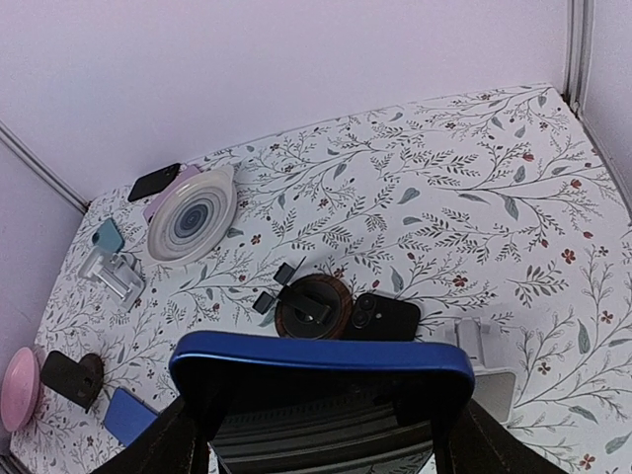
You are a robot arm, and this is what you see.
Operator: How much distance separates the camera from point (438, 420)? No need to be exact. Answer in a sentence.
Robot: I'd estimate 74 millimeters.
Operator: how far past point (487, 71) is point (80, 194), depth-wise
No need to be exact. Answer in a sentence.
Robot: My estimate is 362 millimeters.
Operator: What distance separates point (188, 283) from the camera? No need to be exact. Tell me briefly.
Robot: Approximately 473 millimeters.
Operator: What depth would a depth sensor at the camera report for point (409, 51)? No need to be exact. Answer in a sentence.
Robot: It's about 442 millimeters away.
